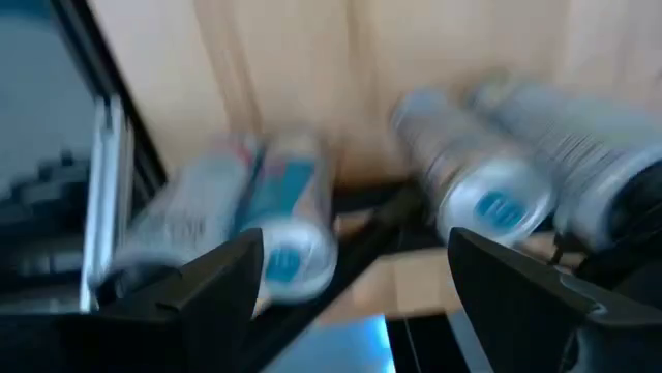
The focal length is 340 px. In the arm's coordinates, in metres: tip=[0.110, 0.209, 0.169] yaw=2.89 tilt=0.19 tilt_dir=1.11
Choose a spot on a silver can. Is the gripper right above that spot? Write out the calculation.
Silver can: at (288, 208)
Where the gripper would land: (352, 89)
Error right in the picture ≈ -0.034 m
Error up in the picture ≈ -0.026 m
Picture right, in the arm's axes = (cos(yaw), sin(yaw)) = (cos(2.89), sin(2.89)) = (-0.969, 0.249)
Picture up, in the arm's axes = (-sin(yaw), cos(yaw)) = (-0.249, -0.969)
Move = error right × picture right + error up × picture up = -0.034 × (-0.969, 0.249) + (-0.026) × (-0.249, -0.969) = (0.039, 0.017) m
New position = tip + move = (0.110, 0.209) + (0.039, 0.017) = (0.149, 0.226) m
Length of the move = √(0.039² + 0.017²) = 0.043 m
Lined up (within 0.02 m)? 0.043 ≥ 0.02, so no
